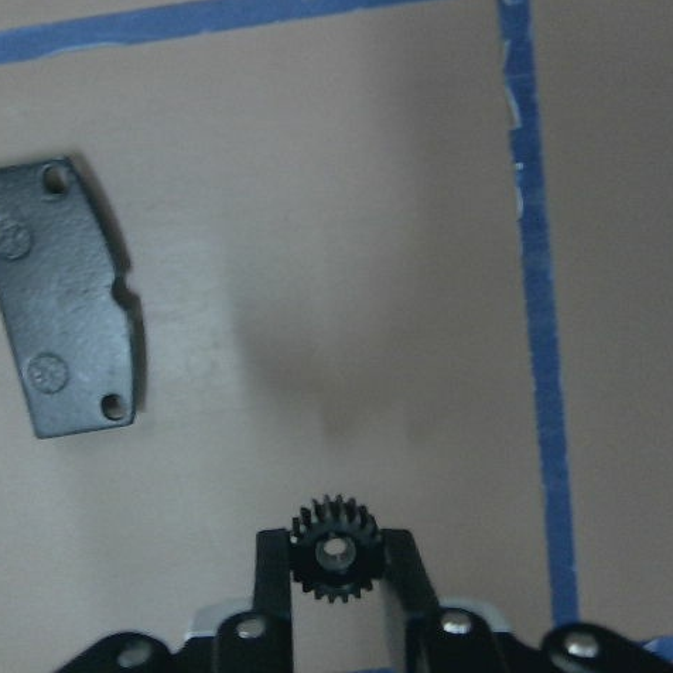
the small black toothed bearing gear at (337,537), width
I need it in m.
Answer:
~0.021 metres.
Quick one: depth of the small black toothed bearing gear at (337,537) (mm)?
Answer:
~151 millimetres.
